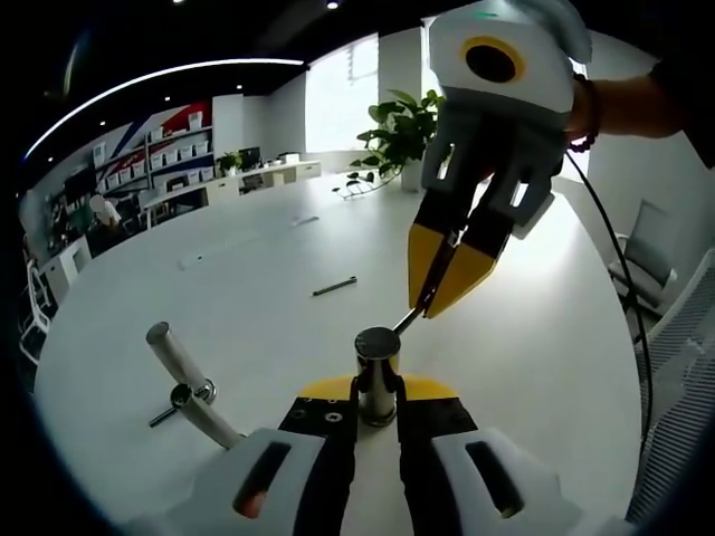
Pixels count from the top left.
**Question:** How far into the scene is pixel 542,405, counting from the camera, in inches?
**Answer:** About 4.5 in.

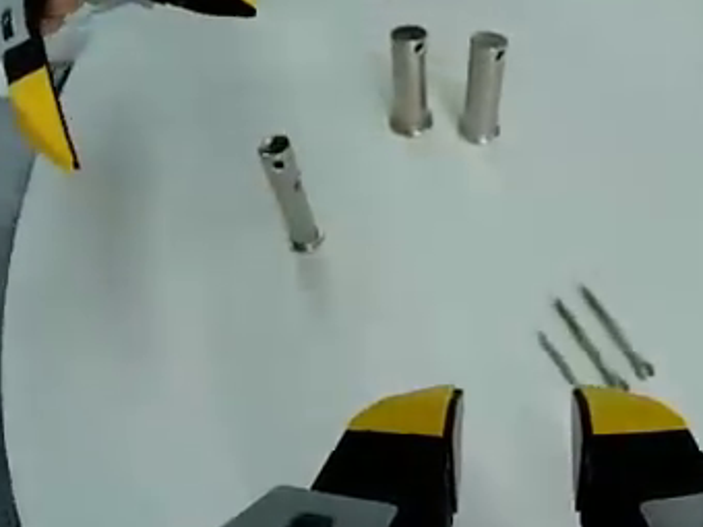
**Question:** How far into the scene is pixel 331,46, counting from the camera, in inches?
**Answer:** About 12.6 in.

